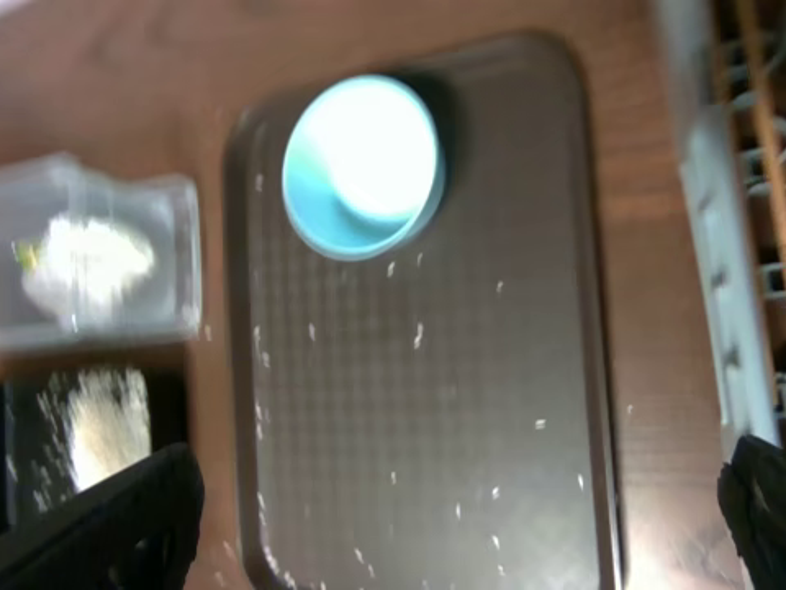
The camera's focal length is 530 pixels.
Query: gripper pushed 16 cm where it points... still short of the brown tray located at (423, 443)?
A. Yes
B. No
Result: A. Yes
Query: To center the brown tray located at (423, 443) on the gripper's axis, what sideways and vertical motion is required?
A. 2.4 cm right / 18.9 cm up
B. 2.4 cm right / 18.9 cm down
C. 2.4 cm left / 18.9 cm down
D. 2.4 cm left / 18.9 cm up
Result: C. 2.4 cm left / 18.9 cm down
